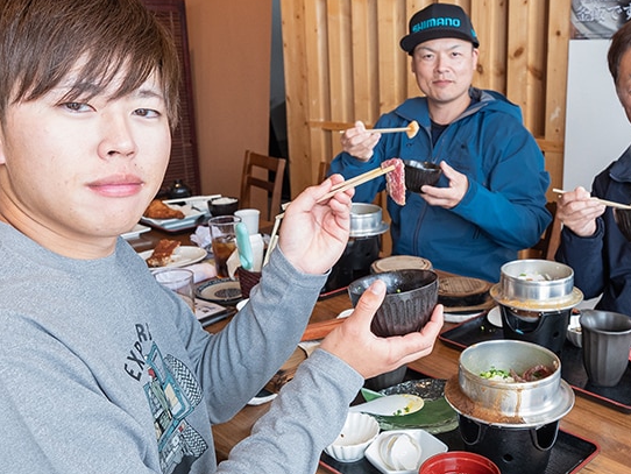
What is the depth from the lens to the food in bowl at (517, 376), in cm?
102.1
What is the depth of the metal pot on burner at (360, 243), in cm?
181.9
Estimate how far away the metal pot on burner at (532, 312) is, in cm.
126.5
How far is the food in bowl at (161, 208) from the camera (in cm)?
261.5
